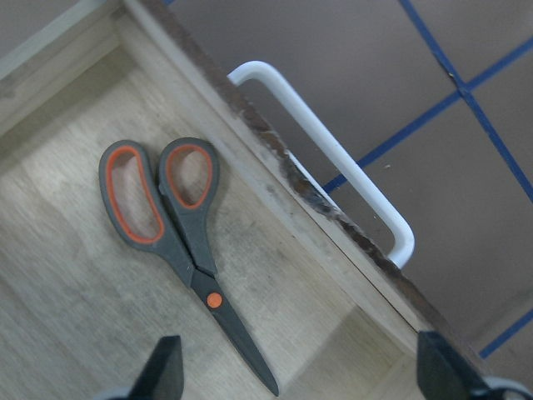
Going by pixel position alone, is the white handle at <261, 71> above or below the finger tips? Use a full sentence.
The white handle at <261, 71> appears above the finger tips in the photo.

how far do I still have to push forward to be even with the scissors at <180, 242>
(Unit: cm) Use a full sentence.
Only counting the approach direction, the scissors at <180, 242> is forward of the fingertip plane by 10 centimetres.

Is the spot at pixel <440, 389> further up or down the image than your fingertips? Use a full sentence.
The spot at pixel <440, 389> is further down in the image.

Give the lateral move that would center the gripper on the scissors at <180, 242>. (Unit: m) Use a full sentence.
In the left-right direction, the scissors at <180, 242> is displaced from the claw by 0.07 metres to the left.

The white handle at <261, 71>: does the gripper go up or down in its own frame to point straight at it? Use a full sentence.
In the gripper's own frame, the vertical direction toward the white handle at <261, 71> is up.

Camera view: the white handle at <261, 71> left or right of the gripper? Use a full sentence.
Compared with the jaws, the white handle at <261, 71> is off to the left.

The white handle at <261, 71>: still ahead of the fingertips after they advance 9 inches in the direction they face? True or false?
false

